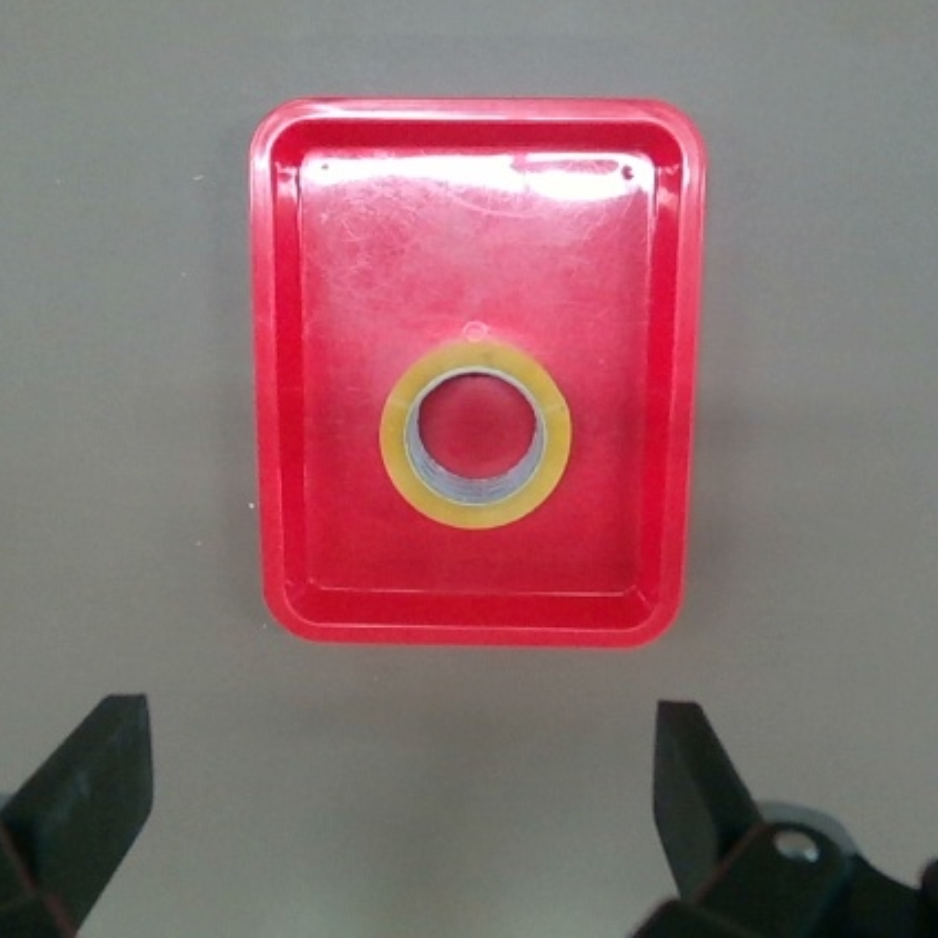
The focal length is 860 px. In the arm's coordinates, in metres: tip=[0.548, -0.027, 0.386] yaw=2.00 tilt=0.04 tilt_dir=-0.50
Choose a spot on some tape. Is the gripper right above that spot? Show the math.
Tape: at (455, 500)
Going straight down, the gripper lands at: (468, 415)
Offset right in the picture ≈ -0.007 m
Offset up in the picture ≈ -0.043 m
Picture right, in the arm's axes = (cos(yaw), sin(yaw)) = (cos(2.00), sin(2.00)) = (-0.416, 0.909)
Picture up, in the arm's axes = (-sin(yaw), cos(yaw)) = (-0.909, -0.416)
Move = offset right × picture right + offset up × picture up = -0.007 × (-0.416, 0.909) + (-0.043) × (-0.909, -0.416) = (0.042, 0.012) m
Target = tip + move = (0.548, -0.027) + (0.042, 0.012) = (0.590, -0.015) m
Distance to move = √(0.042² + 0.012²) = 0.044 m
Lined up (within 0.02 m)? 0.044 ≥ 0.02, so no
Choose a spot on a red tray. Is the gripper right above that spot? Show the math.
Red tray: at (500, 249)
Going straight down, the gripper lands at: (468, 415)
Offset right in the picture ≈ 0.021 m
Offset up in the picture ≈ 0.104 m
Picture right, in the arm's axes = (cos(yaw), sin(yaw)) = (cos(2.00), sin(2.00)) = (-0.416, 0.909)
Picture up, in the arm's axes = (-sin(yaw), cos(yaw)) = (-0.909, -0.416)
Move = offset right × picture right + offset up × picture up = 0.021 × (-0.416, 0.909) + 0.104 × (-0.909, -0.416) = (-0.103, -0.024) m
Target = tip + move = (0.548, -0.027) + (-0.103, -0.024) = (0.445, -0.051) m
Distance to move = √((-0.103)² + (-0.024)²) = 0.106 m
Lined up (within 0.02 m)? 0.106 ≥ 0.02, so no
